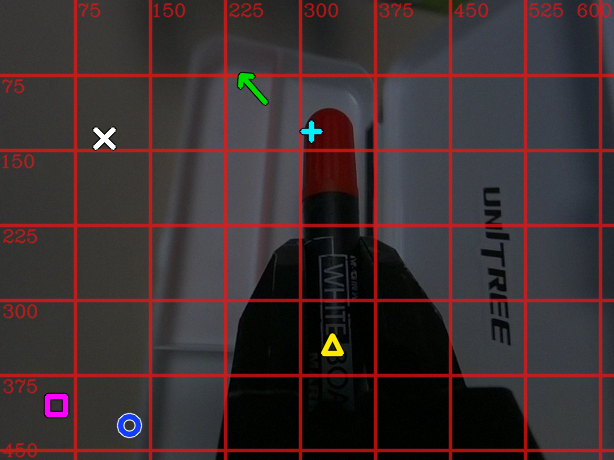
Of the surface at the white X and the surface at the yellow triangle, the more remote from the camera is the surface at the white X.
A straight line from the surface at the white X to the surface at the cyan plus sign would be 4 inches long.
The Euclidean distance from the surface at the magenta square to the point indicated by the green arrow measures 6 inches.
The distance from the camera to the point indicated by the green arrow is 7 inches.
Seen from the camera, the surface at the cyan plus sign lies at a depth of 5 inches.
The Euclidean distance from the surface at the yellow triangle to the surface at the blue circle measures 4 inches.
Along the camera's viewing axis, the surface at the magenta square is 5 inches out.
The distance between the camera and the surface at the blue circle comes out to 6 inches.
